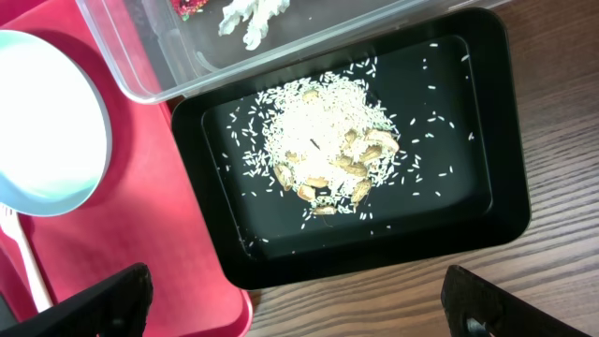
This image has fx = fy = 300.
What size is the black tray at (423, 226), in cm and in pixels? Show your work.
Physical size ≈ 27.1 cm
Edge pixels: (203, 212), (517, 116)
Apparent size = √((517 − 203)² + (212 − 116)²) = 328 px
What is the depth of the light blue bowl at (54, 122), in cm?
30.9
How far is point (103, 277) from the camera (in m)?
0.354
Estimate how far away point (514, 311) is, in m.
0.065
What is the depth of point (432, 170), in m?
0.275
